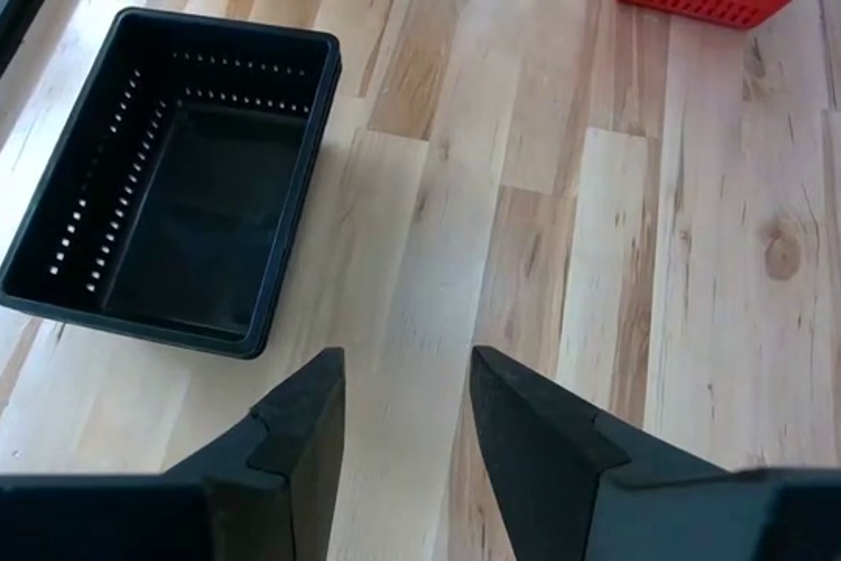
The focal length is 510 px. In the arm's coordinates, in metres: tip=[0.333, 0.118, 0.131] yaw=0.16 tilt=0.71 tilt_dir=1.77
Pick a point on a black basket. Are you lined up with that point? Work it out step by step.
Black basket: pixel (197, 203)
Spot straight below the gripper: (402, 430)
Error right in the picture ≈ -0.111 m
Error up in the picture ≈ 0.122 m
Picture right, in the arm's axes = (cos(yaw), sin(yaw)) = (cos(0.16), sin(0.16)) = (0.987, 0.159)
Picture up, in the arm's axes = (-sin(yaw), cos(yaw)) = (-0.159, 0.987)
Move = error right × picture right + error up × picture up = -0.111 × (0.987, 0.159) + 0.122 × (-0.159, 0.987) = (-0.129, 0.103) m
New position = tip + move = (0.333, 0.118) + (-0.129, 0.103) = (0.204, 0.221) m
Length of the move = √((-0.129)² + 0.103²) = 0.165 m
Lined up (within 0.02 m)? 0.165 ≥ 0.02, so no
